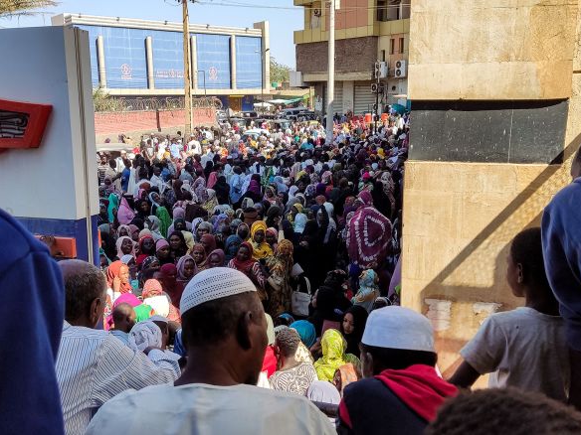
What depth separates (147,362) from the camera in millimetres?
2181

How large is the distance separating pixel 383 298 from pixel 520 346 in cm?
344

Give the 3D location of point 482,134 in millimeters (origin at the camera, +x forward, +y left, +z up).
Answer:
(4142, -1339, 581)

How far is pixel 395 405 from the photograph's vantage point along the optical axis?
178 centimetres

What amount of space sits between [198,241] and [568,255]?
620 cm

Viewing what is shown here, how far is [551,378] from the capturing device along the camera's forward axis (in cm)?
208

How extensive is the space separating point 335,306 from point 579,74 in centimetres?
282

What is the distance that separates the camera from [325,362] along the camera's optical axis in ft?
14.4

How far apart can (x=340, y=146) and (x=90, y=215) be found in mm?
14525

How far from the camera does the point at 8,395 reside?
822 mm

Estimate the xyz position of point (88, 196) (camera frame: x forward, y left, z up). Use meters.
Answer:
(3.56, 1.22, 0.13)

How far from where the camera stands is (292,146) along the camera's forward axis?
20.2 m

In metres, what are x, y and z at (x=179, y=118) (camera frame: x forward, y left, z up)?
(39.36, 7.36, 6.57)

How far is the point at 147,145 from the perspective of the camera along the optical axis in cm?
1952

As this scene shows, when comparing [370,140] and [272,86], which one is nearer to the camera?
[370,140]

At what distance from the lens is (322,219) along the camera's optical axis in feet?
27.2

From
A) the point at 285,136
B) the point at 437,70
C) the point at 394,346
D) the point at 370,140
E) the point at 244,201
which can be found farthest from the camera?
the point at 285,136

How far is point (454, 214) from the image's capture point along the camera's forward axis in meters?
4.21

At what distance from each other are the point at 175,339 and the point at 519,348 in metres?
2.58

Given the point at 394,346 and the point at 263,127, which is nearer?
the point at 394,346

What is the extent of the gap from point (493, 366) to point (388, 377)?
0.52 m

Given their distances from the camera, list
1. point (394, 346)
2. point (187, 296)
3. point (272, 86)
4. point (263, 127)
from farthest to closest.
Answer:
point (272, 86) → point (263, 127) → point (394, 346) → point (187, 296)

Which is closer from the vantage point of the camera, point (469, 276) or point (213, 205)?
point (469, 276)
